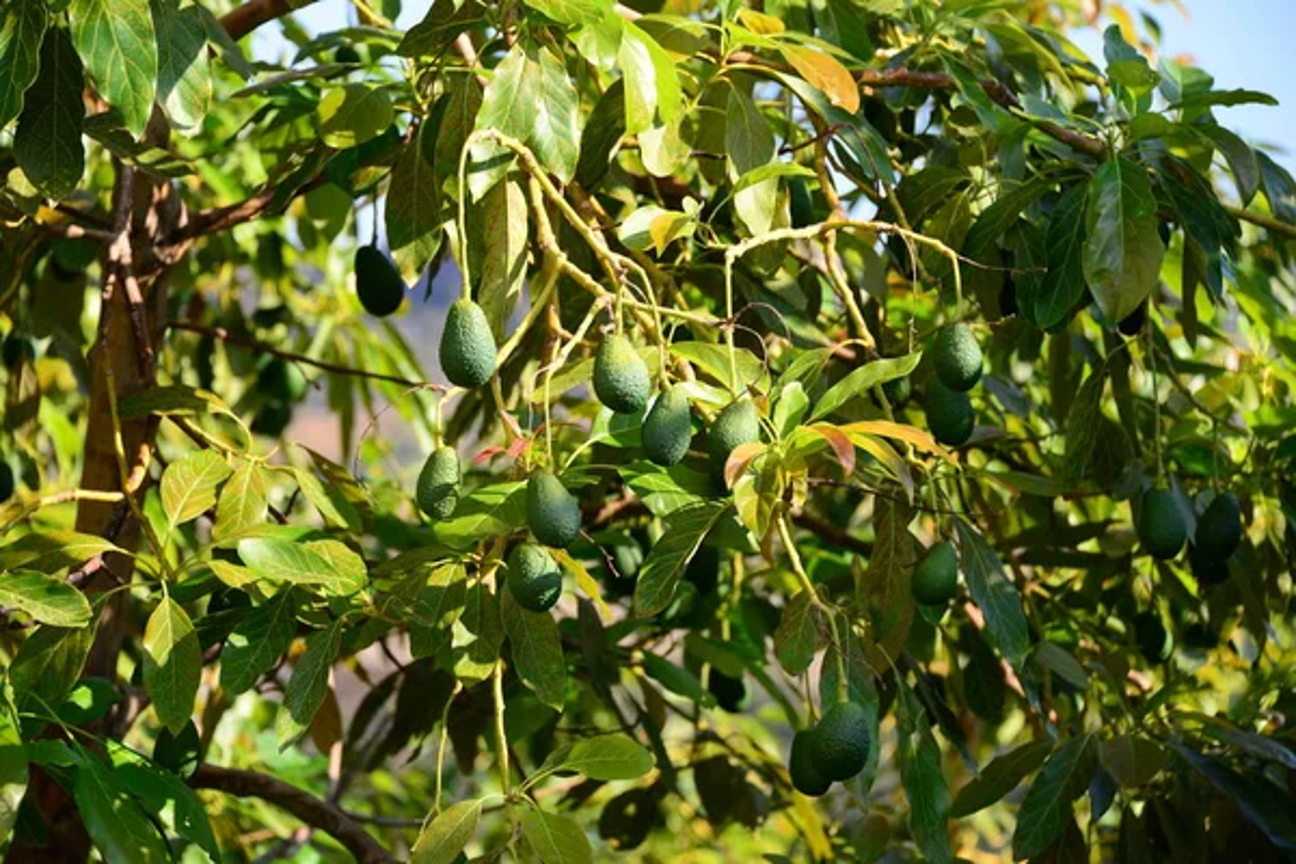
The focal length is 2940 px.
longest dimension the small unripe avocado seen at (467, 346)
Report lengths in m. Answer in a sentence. I'd guess 0.08m.
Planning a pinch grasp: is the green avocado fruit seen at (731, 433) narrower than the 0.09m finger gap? Yes.
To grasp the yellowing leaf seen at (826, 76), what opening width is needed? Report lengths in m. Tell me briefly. roughly 0.04m
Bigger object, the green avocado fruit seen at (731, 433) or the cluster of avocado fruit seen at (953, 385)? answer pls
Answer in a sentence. I'd go with the cluster of avocado fruit.
